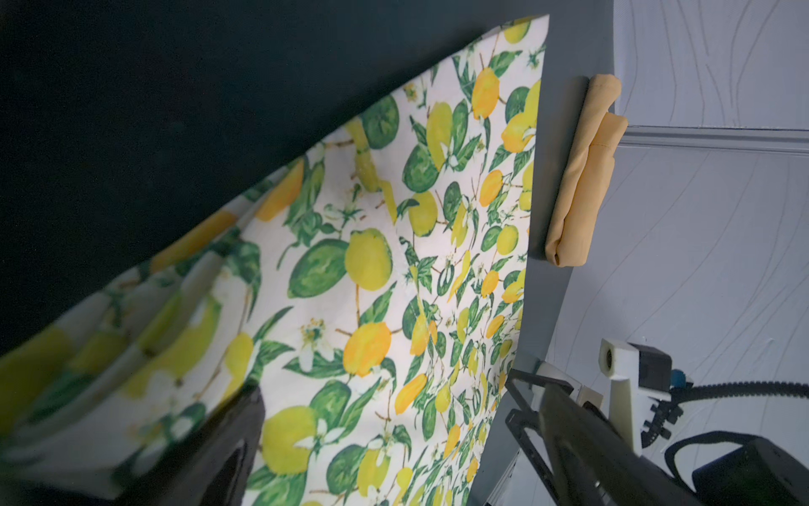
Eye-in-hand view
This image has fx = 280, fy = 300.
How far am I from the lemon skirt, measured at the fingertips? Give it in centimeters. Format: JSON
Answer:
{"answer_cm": 5.0}
